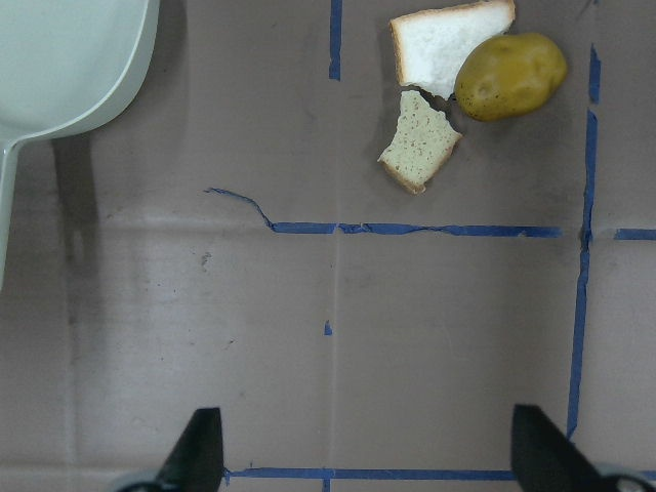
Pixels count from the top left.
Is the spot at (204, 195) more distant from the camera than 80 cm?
no

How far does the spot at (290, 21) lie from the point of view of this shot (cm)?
42.5 cm, roughly.

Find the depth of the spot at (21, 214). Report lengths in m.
Approximately 0.439 m.

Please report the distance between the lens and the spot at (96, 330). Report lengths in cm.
About 45.0 cm from the camera.

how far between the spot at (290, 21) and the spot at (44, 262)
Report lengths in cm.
Roughly 31.7 cm in a straight line.

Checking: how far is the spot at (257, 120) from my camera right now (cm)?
Roughly 43.3 cm.

